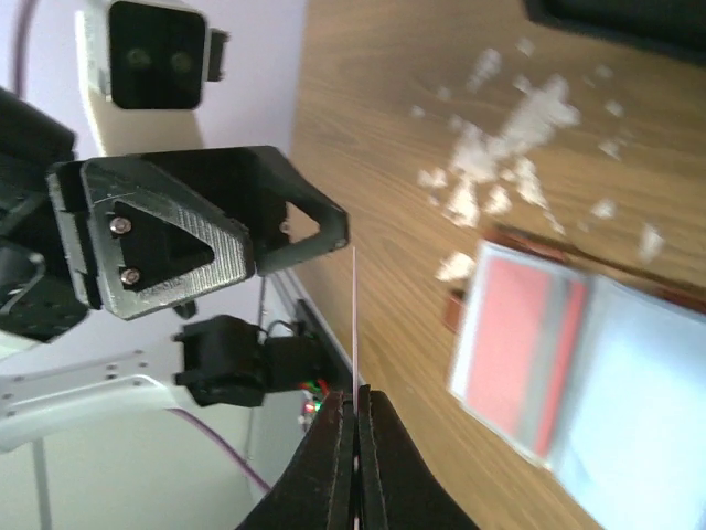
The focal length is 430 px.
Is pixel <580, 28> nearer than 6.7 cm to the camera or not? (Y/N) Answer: N
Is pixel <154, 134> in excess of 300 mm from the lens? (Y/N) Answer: N
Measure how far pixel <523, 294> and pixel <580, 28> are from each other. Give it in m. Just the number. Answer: 0.113
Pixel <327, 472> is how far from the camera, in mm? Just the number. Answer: 61
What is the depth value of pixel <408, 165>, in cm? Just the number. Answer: 33.1
